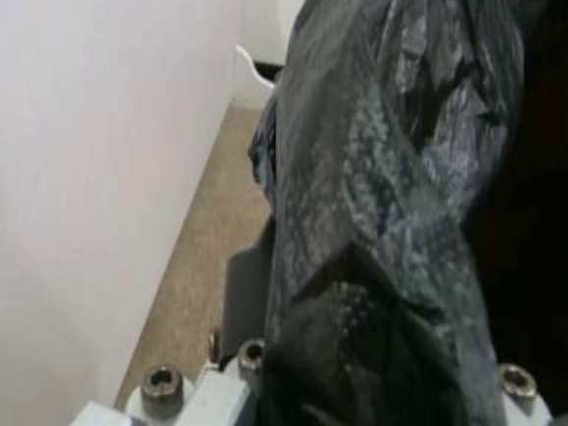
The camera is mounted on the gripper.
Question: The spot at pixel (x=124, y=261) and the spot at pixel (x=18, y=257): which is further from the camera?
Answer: The spot at pixel (x=124, y=261).

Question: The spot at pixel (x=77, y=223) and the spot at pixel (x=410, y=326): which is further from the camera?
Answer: The spot at pixel (x=77, y=223).

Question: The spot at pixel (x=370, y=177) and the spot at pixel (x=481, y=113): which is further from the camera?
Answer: The spot at pixel (x=481, y=113).

